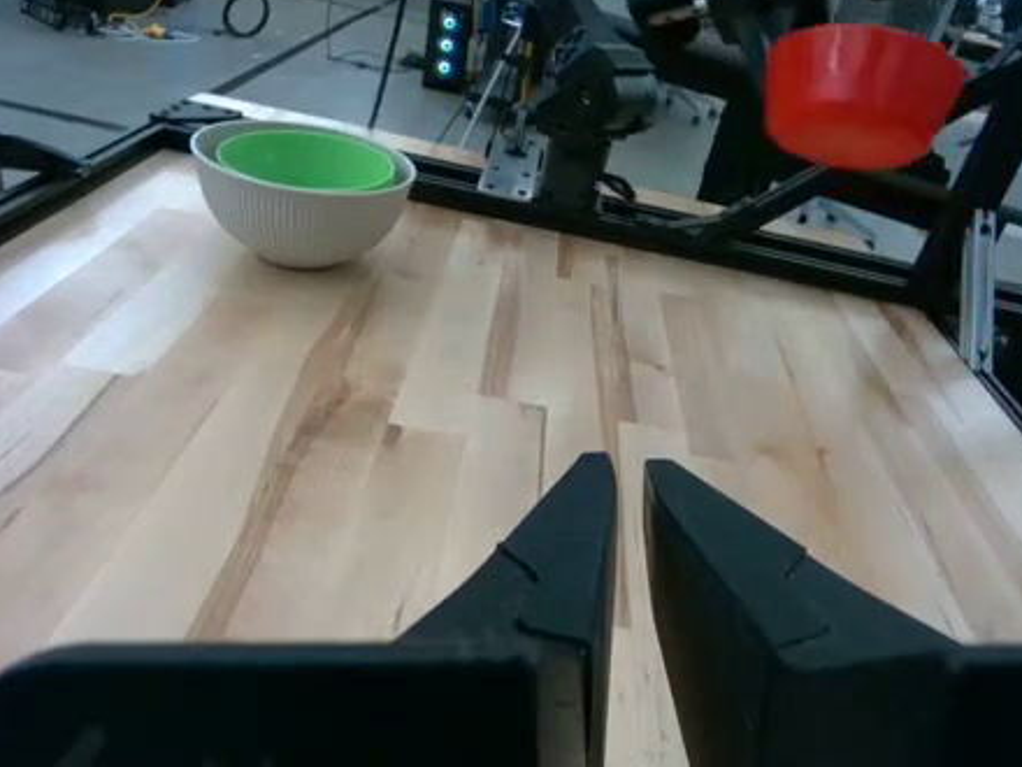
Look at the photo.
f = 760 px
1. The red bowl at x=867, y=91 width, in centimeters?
About 10.7 cm across.
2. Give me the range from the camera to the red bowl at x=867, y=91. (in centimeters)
About 41.8 cm from the camera.
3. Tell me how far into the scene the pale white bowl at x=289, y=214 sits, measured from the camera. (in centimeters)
47.6 cm.
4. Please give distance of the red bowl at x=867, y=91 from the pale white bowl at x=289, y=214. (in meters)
Somewhere around 0.353 m.
